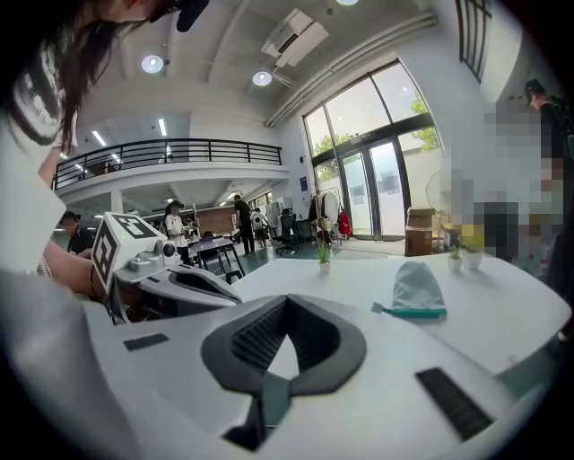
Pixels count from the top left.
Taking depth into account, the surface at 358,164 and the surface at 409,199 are 5.0 feet apart.
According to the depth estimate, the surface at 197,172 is 10.4 feet from the camera.
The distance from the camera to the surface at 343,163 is 11.4 feet.
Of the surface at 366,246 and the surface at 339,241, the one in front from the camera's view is the surface at 366,246.
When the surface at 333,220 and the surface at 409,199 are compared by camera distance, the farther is the surface at 333,220.
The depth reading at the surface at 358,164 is 10.3 feet.
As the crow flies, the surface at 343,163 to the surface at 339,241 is 7.1 feet.
